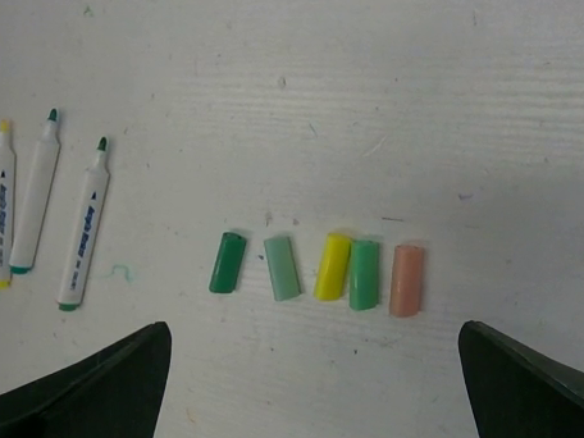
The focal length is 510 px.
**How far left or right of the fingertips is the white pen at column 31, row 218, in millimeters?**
left: 178mm

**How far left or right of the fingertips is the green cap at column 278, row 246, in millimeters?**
left: 18mm

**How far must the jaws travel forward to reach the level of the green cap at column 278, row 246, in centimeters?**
approximately 7.5cm

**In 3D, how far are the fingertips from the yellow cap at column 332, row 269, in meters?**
approximately 0.081m

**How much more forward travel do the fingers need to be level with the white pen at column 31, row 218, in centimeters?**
approximately 13.2cm

